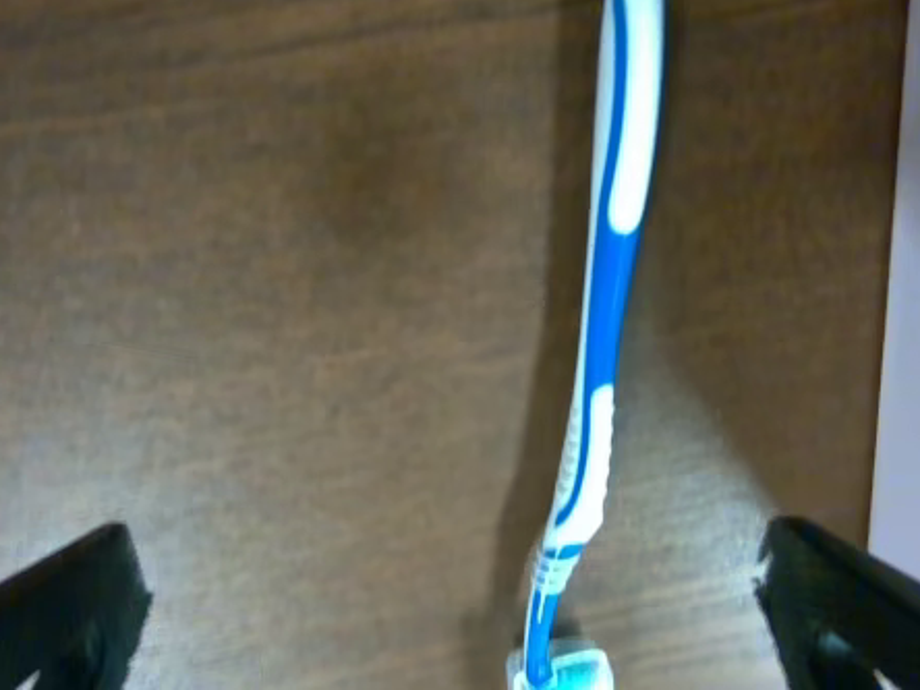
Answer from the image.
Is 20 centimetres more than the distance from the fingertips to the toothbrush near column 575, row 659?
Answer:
Yep
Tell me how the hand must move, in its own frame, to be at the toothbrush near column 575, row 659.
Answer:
Right 2.8 centimetres / down 7.3 centimetres / forward 3.8 centimetres
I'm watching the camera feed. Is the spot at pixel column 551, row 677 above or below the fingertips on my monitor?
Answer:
Below
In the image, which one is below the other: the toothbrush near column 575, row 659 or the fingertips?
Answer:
The toothbrush near column 575, row 659
